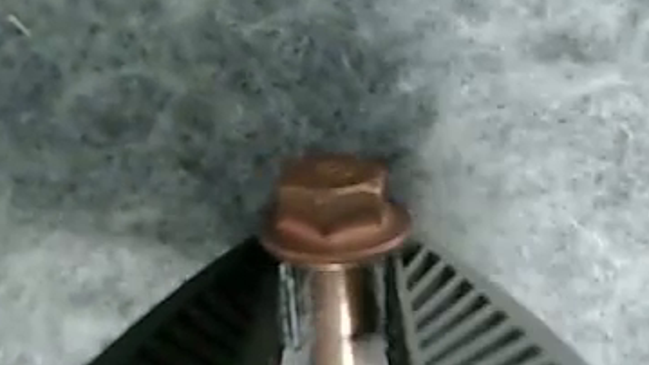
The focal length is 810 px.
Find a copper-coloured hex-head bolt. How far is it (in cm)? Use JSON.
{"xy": [333, 214], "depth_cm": 10.8}
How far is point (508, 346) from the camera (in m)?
0.096
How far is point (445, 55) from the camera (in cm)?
11.8
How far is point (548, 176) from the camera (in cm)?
12.4
